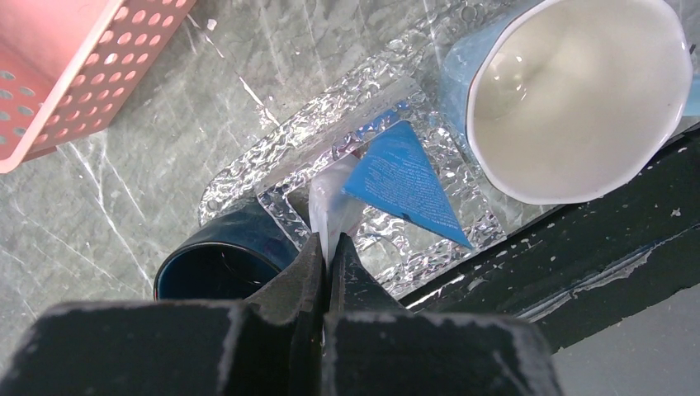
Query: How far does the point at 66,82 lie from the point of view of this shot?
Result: about 6.9 inches
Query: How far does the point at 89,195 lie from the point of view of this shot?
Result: about 11.4 inches
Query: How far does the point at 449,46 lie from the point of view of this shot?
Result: about 9.2 inches
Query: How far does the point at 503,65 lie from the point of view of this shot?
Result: about 9.3 inches
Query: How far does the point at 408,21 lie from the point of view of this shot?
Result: about 9.1 inches
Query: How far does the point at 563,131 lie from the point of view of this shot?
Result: about 7.4 inches
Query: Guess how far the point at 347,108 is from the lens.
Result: about 10.0 inches
